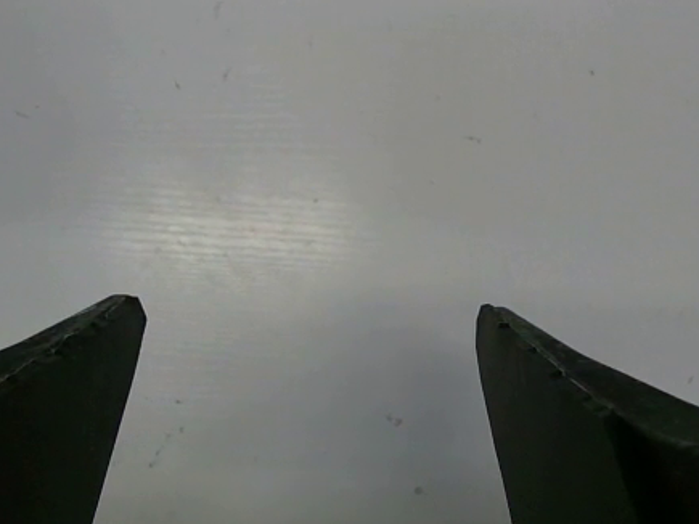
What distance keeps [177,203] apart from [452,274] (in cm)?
15.6

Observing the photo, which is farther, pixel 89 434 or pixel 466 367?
pixel 466 367

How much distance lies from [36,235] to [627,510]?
1.116 ft

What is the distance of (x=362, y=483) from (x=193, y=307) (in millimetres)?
132

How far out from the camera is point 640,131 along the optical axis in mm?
355

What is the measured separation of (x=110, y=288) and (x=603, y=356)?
274 mm

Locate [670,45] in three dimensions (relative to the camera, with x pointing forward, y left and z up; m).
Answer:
(0.357, -0.182, 0.123)

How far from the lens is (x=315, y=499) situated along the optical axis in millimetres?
345

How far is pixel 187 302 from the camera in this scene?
0.34 metres

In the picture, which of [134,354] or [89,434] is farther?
[134,354]

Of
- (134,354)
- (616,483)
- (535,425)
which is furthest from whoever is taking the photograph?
(134,354)

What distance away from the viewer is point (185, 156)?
0.35 m

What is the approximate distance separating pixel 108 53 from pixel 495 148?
223 millimetres

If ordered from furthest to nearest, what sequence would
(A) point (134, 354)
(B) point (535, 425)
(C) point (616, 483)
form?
(A) point (134, 354) > (B) point (535, 425) > (C) point (616, 483)

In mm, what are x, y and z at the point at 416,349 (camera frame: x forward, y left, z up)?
(348, -37, -48)

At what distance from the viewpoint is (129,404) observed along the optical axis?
0.34m

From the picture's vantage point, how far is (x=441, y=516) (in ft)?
1.14

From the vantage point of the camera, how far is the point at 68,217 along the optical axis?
0.34 metres

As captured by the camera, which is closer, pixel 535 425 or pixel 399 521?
pixel 535 425

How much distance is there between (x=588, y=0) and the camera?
1.167 feet

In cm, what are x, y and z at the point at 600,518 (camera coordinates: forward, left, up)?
(8.3, -3.3, -3.3)

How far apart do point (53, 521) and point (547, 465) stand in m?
0.08

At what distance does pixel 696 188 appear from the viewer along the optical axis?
35.5cm
